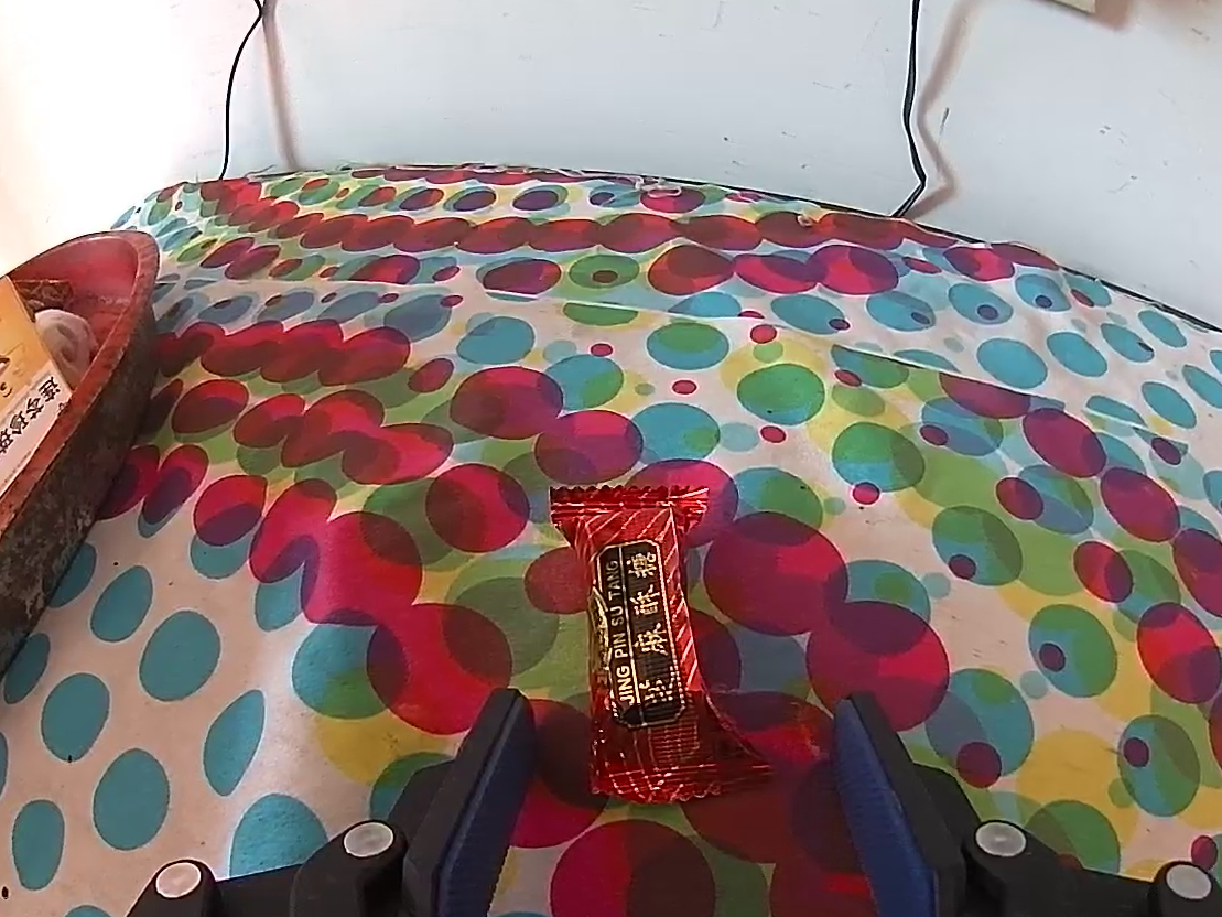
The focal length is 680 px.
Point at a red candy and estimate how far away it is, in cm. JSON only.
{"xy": [652, 650], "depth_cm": 11.7}
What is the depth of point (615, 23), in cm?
23.5
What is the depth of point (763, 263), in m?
0.231
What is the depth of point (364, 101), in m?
0.291
